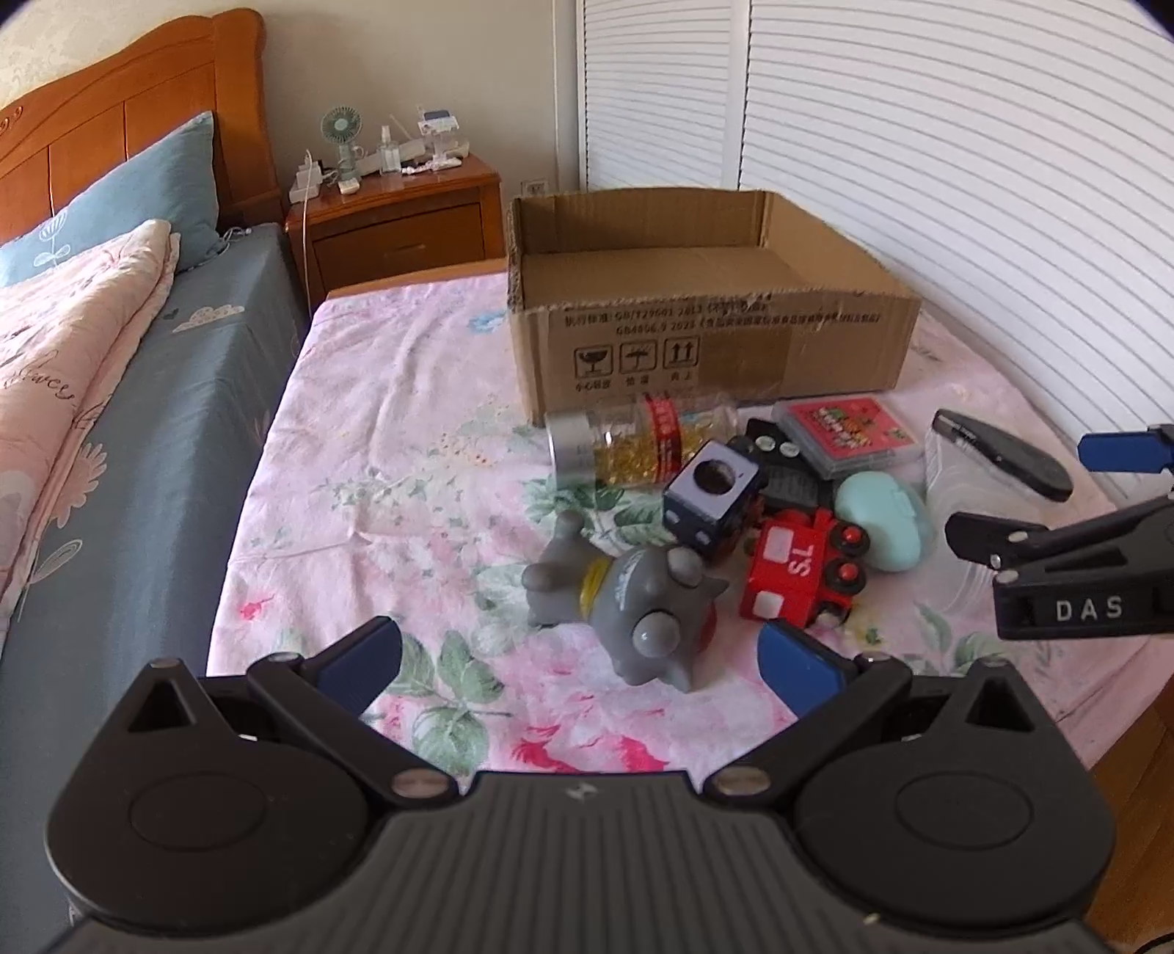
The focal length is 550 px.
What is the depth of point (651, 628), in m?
0.184
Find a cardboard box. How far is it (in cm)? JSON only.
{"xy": [748, 323], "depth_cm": 27.9}
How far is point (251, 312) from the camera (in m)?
0.704
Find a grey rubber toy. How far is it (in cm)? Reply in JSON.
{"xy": [646, 601], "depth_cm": 18.8}
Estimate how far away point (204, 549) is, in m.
0.402
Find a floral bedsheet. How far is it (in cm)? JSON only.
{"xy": [405, 494], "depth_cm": 27.9}
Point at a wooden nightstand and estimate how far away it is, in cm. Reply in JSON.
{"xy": [430, 220], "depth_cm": 104.0}
